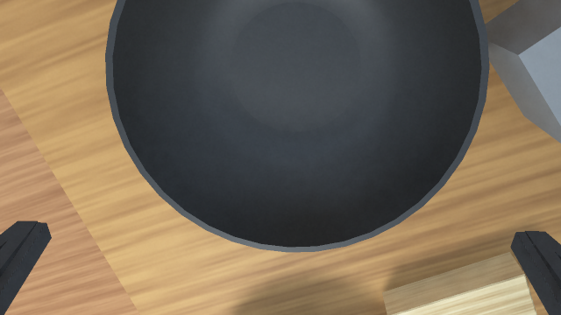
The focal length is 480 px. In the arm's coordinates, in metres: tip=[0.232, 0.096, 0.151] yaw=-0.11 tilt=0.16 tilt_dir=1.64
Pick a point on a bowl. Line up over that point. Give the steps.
Bowl: at (296, 110)
Spot straight below the gripper: (291, 83)
Gap right in the image ≈ 0.003 m
Gap up in the image ≈ -0.014 m
Image right, in the arm's axes = (cos(yaw), sin(yaw)) = (cos(-0.11), sin(-0.11)) = (0.994, -0.110)
Image up, in the arm's axes = (-sin(yaw), cos(yaw)) = (0.110, 0.994)
Move = gap right × image right + gap up × image up = 0.003 × (0.994, -0.110) + (-0.014) × (0.110, 0.994) = (0.001, -0.014) m
New position = tip + move = (0.232, 0.096) + (0.001, -0.014) = (0.233, 0.082) m
Distance to move = √(0.001² + (-0.014)²) = 0.014 m
Already lined up (within 0.02 m)? 0.014 < 0.02, so yes
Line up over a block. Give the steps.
Block: at (466, 291)
Spot straight below the gripper: (291, 83)
Gap right in the image ≈ 0.098 m
Gap up in the image ≈ -0.108 m
Image right, in the arm's axes = (cos(yaw), sin(yaw)) = (cos(-0.11), sin(-0.11)) = (0.994, -0.110)
Image up, in the arm's axes = (-sin(yaw), cos(yaw)) = (0.110, 0.994)
Move = gap right × image right + gap up × image up = 0.098 × (0.994, -0.110) + (-0.108) × (0.110, 0.994) = (0.086, -0.118) m
New position = tip + move = (0.232, 0.096) + (0.086, -0.118) = (0.318, -0.022) m
Distance to move = √(0.086² + (-0.118)²) = 0.146 m
Already lined up (within 0.02 m)? 0.146 ≥ 0.02, so no
